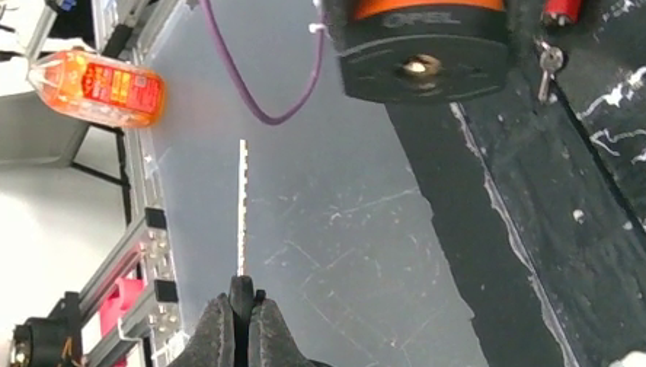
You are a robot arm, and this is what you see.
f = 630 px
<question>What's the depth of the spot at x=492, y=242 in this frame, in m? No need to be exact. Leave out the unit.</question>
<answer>0.43</answer>
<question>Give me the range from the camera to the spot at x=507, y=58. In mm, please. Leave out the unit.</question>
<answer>175</answer>
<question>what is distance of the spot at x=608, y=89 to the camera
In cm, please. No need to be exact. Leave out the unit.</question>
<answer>39</answer>
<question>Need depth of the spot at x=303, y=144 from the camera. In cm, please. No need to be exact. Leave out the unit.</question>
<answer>61</answer>
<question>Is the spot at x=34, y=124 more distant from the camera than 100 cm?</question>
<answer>yes</answer>
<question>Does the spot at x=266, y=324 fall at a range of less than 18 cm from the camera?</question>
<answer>yes</answer>
